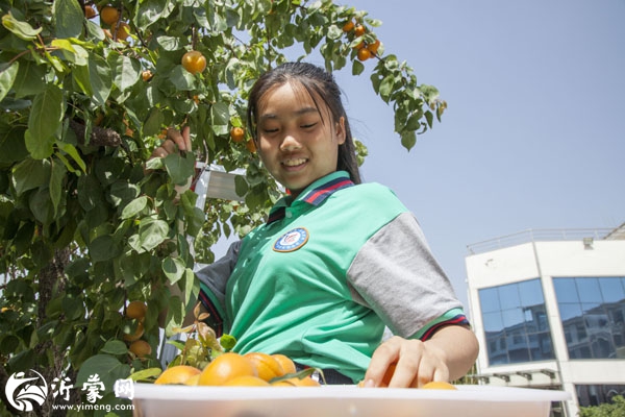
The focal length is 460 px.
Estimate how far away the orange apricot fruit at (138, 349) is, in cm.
87.9
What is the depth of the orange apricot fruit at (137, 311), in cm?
92.1
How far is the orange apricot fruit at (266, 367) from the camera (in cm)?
43.0
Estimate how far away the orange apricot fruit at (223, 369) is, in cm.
36.9
